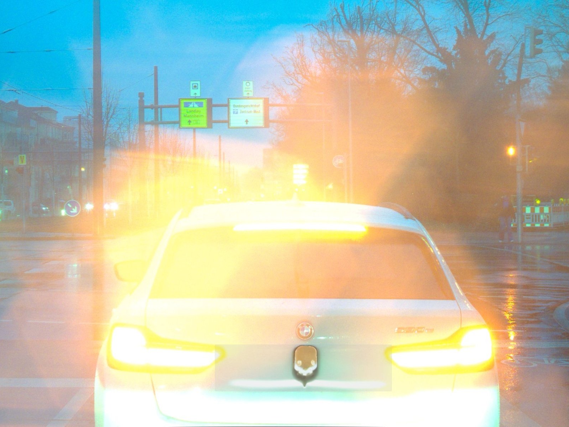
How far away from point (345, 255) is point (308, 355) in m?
0.42

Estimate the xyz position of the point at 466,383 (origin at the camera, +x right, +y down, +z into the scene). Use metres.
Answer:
(0.73, 0.67, 4.90)

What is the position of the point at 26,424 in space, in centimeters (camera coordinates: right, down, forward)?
(-104, 84, 489)

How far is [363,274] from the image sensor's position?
489cm

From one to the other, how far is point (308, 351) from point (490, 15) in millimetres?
12575

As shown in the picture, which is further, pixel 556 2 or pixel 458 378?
pixel 556 2

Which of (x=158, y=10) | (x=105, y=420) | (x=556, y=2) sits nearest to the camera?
(x=105, y=420)

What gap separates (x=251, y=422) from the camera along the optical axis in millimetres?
4840

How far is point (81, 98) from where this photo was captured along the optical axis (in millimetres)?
44554

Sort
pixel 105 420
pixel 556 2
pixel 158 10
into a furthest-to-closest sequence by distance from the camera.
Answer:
pixel 158 10
pixel 556 2
pixel 105 420

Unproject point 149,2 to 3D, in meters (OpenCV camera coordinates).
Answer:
(-7.60, -11.79, 68.39)

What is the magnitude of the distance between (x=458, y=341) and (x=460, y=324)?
3.0 inches

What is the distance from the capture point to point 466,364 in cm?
489

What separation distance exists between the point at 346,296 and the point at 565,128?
12.4m

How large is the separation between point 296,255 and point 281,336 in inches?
12.9

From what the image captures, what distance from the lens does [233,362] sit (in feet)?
16.0

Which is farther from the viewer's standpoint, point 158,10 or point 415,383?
point 158,10

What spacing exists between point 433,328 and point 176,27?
2557 inches

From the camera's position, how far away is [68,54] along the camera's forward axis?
1910 inches

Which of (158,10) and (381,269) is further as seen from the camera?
(158,10)

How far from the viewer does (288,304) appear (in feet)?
16.0

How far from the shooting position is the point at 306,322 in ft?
15.9

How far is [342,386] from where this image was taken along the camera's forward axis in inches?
190
